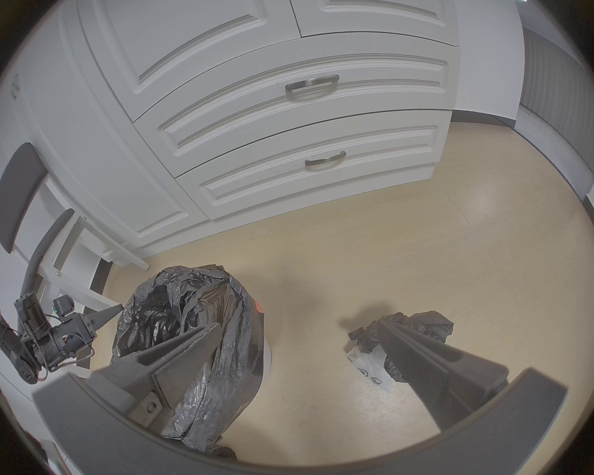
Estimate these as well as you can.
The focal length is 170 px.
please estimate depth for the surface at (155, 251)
62.2 centimetres

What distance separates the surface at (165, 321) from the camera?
18.6 centimetres

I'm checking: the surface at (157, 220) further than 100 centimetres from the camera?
No

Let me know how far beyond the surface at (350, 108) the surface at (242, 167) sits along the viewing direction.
9.4 centimetres

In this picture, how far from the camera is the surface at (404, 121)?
33.0 centimetres

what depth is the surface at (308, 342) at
33.0 centimetres

